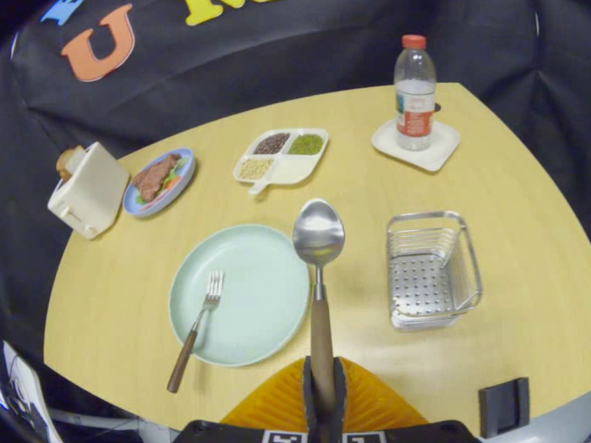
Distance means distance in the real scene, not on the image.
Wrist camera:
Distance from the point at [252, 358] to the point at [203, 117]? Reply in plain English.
That's roughly 82 cm.
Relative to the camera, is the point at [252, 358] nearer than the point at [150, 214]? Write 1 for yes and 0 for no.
1
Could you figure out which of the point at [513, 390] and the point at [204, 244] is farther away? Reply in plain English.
It's the point at [204, 244].
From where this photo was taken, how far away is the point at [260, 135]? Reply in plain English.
Somewhere near 56 cm.
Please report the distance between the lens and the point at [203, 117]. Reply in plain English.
I'd say 81 cm.
